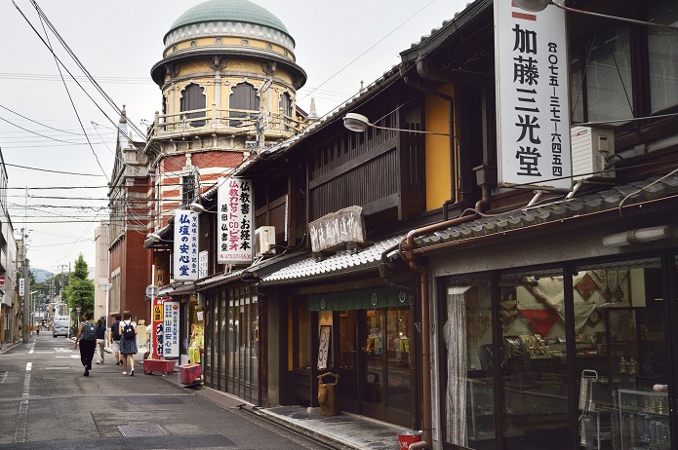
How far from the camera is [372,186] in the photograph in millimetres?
14438

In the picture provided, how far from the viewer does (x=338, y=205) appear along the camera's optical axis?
53.2 ft

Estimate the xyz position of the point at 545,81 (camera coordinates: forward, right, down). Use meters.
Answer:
(8.89, 2.48, -1.73)

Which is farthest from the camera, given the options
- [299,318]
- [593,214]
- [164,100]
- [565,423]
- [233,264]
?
[164,100]

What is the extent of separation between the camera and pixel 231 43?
4060 cm

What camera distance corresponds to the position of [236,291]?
71.4 feet

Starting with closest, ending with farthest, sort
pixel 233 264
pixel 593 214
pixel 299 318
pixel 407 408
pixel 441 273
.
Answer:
pixel 593 214 → pixel 441 273 → pixel 407 408 → pixel 299 318 → pixel 233 264

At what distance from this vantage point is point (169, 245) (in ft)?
114

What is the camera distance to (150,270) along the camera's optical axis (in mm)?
49886

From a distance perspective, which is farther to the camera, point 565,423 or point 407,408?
point 407,408

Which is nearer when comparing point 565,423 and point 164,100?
point 565,423

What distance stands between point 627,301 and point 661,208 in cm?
145

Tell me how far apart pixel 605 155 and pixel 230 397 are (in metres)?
14.8

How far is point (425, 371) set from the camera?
38.0 feet

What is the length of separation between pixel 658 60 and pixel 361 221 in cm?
687

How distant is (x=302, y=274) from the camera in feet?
49.7

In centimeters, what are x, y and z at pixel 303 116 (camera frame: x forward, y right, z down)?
(4951, -236, -731)

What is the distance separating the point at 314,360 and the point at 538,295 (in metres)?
8.62

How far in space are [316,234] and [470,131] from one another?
5.59 m

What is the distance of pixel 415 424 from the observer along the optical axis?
1218 centimetres

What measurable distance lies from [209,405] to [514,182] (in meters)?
12.9

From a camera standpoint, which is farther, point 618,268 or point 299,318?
point 299,318

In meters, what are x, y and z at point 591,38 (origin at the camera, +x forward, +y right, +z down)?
(9.56, 3.25, -2.41)
